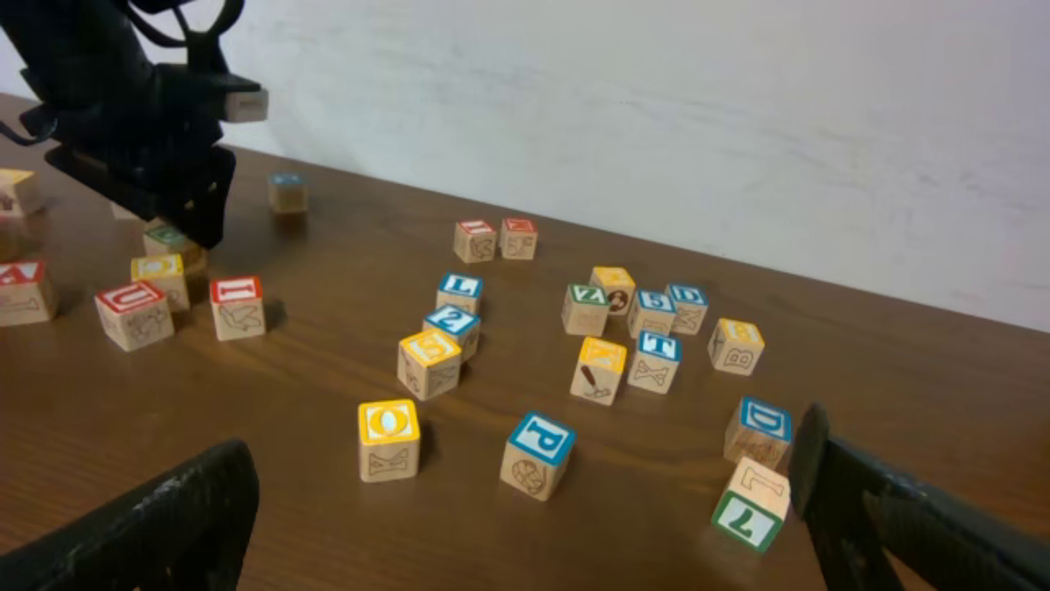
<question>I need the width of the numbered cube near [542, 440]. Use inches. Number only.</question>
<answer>1.3</answer>
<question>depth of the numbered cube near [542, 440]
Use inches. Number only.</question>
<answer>11.1</answer>
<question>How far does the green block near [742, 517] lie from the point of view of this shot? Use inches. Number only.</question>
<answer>11.2</answer>
